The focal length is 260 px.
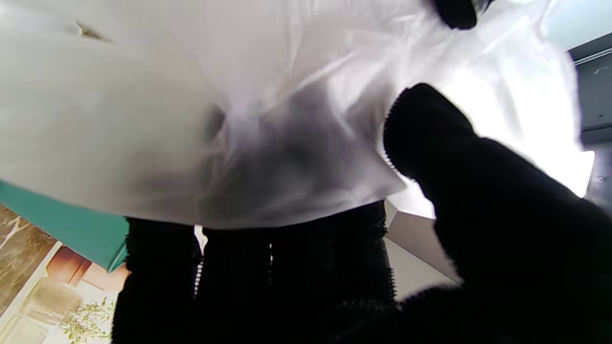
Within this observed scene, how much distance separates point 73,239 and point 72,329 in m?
0.468

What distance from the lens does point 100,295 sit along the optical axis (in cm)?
58.2

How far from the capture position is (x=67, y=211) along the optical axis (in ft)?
0.891

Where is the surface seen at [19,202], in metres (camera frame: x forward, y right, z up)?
(0.266, -0.288, -0.033)

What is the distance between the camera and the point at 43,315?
543 mm

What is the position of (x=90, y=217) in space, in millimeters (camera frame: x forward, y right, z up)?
(276, -220, -49)

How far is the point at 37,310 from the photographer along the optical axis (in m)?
0.540

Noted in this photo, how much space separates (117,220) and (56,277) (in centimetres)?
46.4

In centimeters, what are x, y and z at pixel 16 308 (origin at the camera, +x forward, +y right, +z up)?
(52.1, -57.6, -28.3)

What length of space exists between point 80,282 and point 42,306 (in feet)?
0.259

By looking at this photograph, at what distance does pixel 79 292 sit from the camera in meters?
0.570

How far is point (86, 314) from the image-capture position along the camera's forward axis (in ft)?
1.872

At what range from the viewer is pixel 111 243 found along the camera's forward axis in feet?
0.909

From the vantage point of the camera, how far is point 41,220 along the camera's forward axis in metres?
0.270

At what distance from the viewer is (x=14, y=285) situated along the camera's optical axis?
44.9 cm

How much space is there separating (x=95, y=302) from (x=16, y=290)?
0.483 ft
